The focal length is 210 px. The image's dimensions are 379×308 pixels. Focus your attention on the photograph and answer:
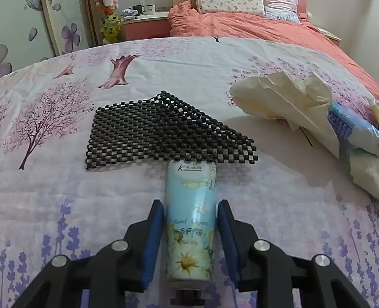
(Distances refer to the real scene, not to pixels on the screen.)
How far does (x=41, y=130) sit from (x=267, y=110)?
0.728ft

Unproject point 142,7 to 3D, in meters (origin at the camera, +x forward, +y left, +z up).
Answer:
(1.580, 0.452, 1.411)

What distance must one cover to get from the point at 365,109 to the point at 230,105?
0.220 metres

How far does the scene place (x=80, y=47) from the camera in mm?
1537

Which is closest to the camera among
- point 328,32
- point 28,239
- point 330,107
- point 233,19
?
point 28,239

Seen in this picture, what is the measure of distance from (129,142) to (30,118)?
152 mm

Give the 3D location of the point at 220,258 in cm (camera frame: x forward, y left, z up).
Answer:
(10.7, -1.8, -6.0)

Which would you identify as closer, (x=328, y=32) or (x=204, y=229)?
(x=204, y=229)

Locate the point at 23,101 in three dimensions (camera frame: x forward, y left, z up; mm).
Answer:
(220, 241, 79)

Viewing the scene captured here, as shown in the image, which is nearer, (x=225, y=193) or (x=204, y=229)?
(x=204, y=229)

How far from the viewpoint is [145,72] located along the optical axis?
0.795ft

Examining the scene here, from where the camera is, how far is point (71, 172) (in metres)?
0.144

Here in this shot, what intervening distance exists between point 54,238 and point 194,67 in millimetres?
239

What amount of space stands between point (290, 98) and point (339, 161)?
77 millimetres

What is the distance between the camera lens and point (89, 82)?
233mm

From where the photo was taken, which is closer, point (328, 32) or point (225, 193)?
point (225, 193)

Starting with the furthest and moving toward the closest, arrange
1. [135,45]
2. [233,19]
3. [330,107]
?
[233,19] > [135,45] > [330,107]

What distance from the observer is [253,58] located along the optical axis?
0.279 metres

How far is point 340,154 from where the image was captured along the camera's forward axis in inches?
6.22

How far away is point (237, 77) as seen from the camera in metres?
0.235

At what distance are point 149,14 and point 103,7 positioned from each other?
468mm

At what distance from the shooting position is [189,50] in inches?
11.34

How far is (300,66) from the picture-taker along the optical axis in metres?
0.275
